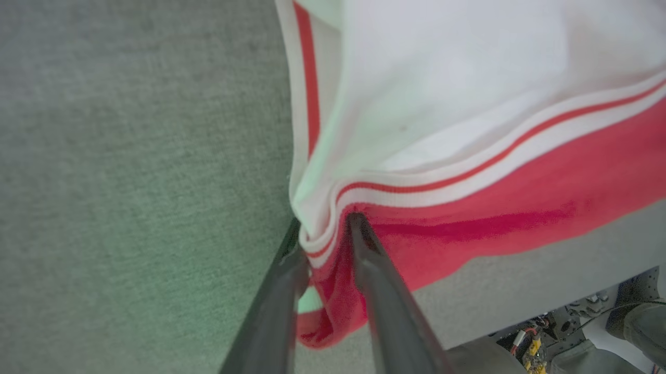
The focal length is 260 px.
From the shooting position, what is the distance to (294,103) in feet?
0.268

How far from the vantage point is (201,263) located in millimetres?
99

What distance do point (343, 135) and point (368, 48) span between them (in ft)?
0.089

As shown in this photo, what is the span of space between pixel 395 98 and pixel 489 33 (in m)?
0.040

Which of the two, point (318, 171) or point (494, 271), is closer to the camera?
point (318, 171)

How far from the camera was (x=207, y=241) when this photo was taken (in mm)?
97

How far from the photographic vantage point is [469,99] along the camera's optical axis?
0.306ft

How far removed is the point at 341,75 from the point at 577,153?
0.383 ft

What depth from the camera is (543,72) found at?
0.096 m

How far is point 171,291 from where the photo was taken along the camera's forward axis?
0.101 metres

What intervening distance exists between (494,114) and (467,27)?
1.43 inches

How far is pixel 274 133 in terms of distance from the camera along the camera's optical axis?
87 mm

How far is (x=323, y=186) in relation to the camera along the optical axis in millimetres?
89

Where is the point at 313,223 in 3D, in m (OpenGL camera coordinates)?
(-0.005, -0.016, -0.088)

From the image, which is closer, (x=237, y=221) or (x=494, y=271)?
(x=237, y=221)

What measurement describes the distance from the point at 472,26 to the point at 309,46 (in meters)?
0.054

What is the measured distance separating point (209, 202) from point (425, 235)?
88 millimetres

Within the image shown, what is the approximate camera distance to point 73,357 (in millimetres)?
99

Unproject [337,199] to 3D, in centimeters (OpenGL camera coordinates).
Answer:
(0.3, -0.7, -9.2)

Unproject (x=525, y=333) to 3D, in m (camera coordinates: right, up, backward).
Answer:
(0.389, -0.308, -0.479)
